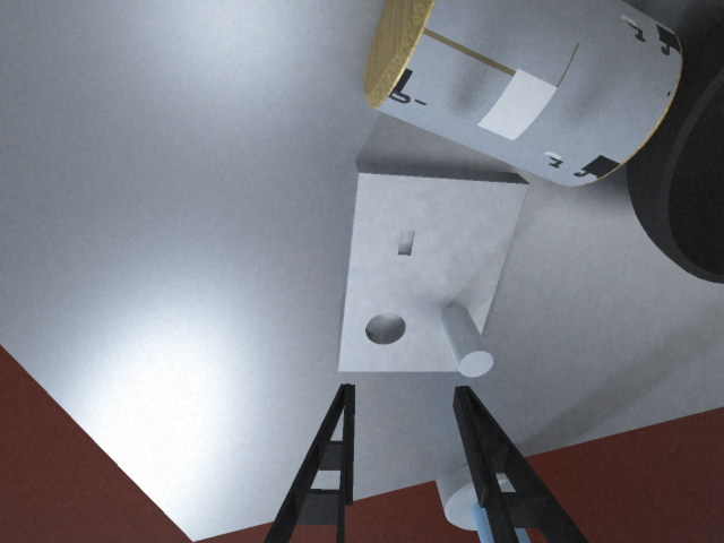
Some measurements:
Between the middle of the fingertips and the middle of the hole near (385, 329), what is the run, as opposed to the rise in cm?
6 centimetres
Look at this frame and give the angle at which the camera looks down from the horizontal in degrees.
58 degrees
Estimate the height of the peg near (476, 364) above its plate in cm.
4 centimetres
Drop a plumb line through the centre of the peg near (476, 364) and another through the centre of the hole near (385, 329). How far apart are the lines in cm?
5 centimetres
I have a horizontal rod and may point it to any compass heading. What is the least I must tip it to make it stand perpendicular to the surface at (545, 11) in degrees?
64 degrees
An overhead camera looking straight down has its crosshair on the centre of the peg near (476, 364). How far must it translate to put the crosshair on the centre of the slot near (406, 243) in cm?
7 centimetres
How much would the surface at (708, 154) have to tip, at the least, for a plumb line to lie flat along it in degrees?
90 degrees
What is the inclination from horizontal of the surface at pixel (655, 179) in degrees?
90 degrees
